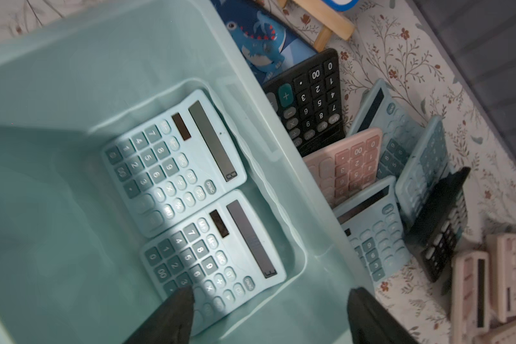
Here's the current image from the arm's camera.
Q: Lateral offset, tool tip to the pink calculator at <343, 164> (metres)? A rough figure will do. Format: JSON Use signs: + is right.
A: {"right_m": 0.08}
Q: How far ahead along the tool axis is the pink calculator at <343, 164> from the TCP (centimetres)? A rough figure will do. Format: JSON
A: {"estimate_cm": 17}
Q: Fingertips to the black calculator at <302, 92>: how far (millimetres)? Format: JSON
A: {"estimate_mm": 209}
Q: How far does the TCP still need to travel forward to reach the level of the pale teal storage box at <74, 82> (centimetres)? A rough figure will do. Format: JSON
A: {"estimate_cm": 13}
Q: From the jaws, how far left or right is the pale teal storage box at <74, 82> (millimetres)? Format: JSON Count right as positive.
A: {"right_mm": -164}
